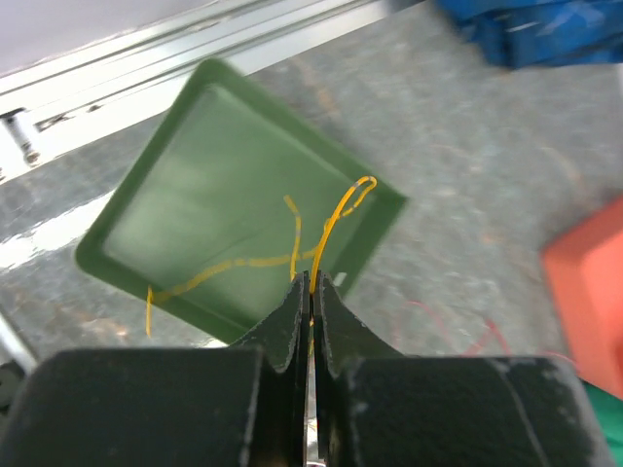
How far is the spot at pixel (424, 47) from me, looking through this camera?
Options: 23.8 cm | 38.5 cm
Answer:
38.5 cm
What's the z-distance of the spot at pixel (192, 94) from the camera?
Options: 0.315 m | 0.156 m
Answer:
0.315 m
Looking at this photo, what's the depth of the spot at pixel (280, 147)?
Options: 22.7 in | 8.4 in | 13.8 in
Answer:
13.8 in
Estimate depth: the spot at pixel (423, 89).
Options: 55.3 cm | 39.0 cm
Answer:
39.0 cm
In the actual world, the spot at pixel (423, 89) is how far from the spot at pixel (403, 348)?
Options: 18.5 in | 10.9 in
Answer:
10.9 in
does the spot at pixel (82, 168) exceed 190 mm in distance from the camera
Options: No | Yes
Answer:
Yes
